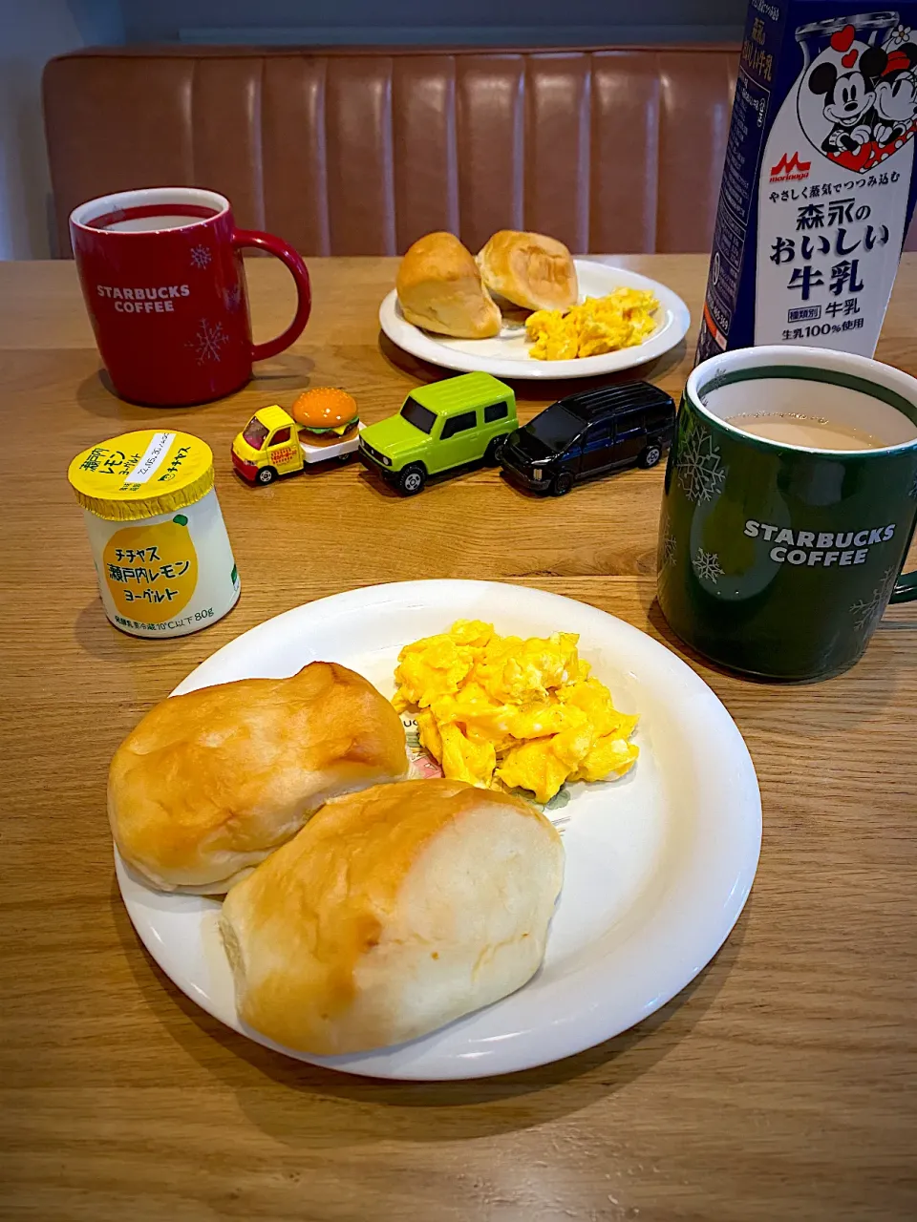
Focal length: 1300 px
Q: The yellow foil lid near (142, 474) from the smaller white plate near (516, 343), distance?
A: 0.301 m.
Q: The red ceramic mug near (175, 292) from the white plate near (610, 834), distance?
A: 0.379 m.
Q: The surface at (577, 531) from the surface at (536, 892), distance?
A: 0.241 m.
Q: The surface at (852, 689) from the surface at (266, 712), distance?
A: 0.247 m.
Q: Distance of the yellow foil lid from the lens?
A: 0.538 m.
